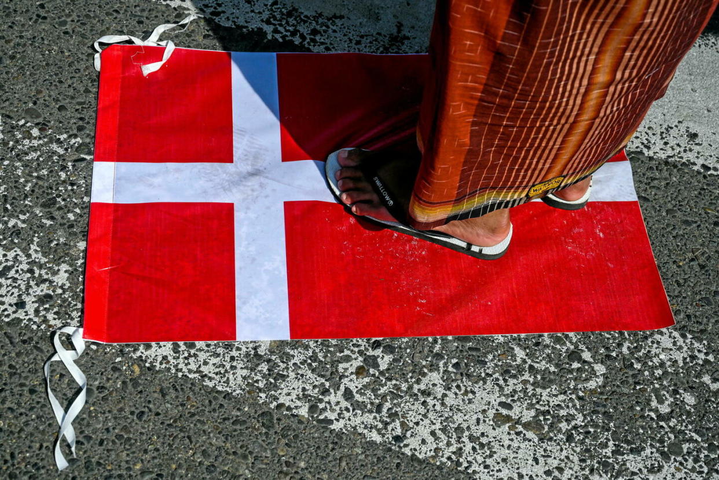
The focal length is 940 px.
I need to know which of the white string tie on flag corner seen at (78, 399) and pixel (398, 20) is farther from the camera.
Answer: pixel (398, 20)
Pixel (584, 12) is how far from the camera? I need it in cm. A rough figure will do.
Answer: 98 cm
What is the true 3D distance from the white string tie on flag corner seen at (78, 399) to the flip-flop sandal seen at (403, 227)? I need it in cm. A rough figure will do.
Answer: 49 cm
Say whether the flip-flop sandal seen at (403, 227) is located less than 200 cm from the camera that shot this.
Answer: yes
